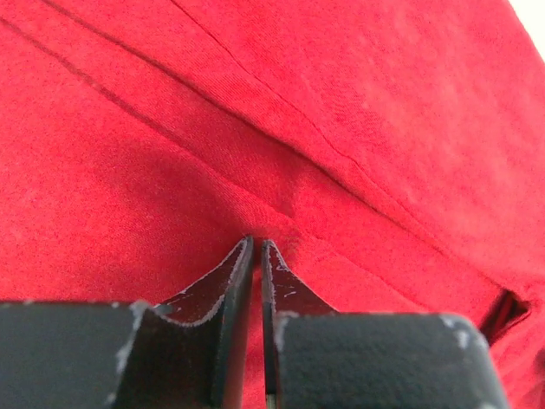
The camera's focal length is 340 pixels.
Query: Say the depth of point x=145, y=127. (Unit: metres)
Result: 0.13 metres
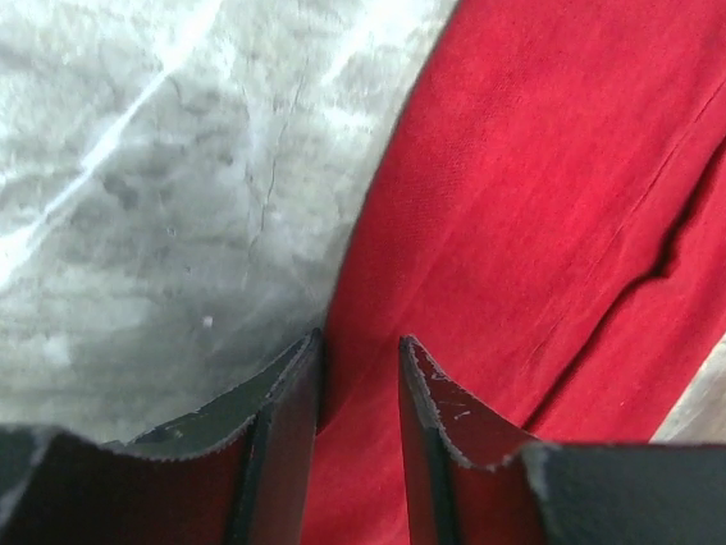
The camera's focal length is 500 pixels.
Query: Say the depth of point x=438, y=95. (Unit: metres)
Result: 0.14 metres
